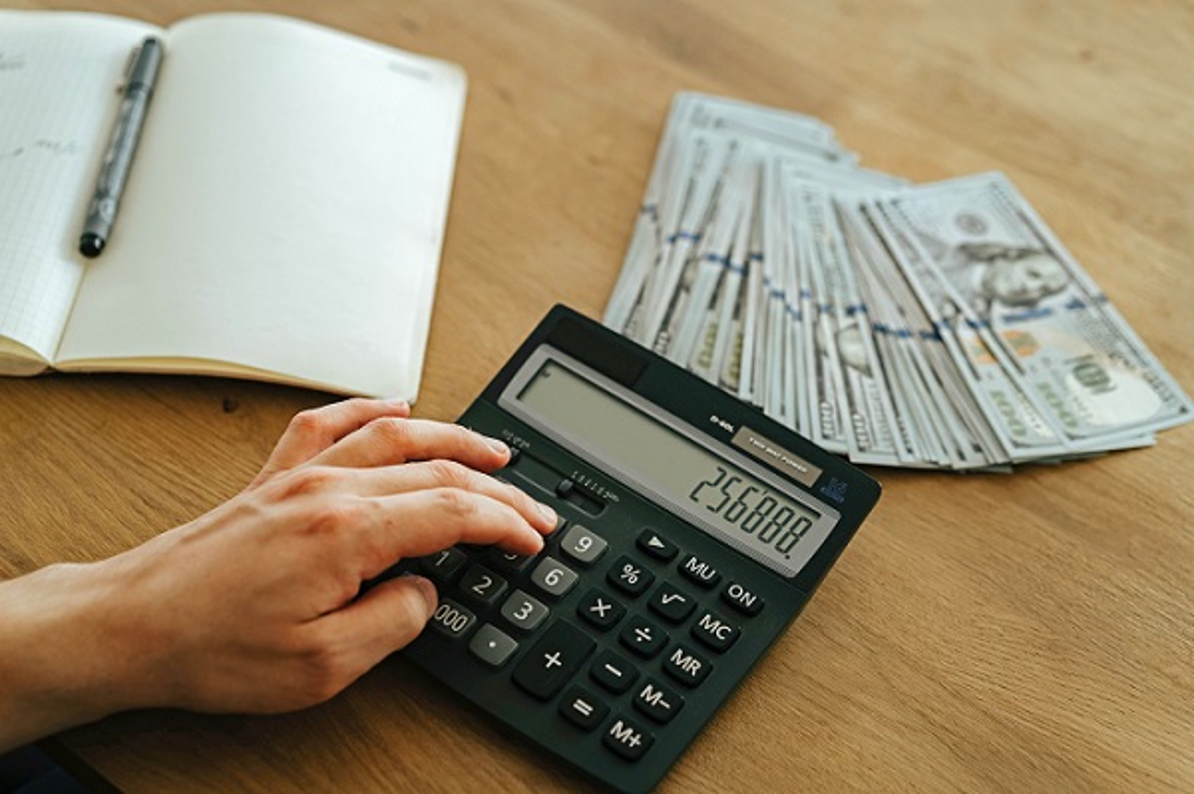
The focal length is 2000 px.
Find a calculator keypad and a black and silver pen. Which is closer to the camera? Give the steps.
Calculator keypad: at (613, 605), depth: about 73.7 cm
Black and silver pen: at (120, 148), depth: about 87.4 cm
Compare the depths: 73.7 < 87.4
Answer: calculator keypad
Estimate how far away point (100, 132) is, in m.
0.89
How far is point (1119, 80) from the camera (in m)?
1.03
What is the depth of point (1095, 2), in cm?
107.5
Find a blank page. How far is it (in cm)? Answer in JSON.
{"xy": [279, 209], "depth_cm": 86.2}
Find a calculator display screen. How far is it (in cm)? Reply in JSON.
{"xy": [675, 466], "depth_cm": 78.0}
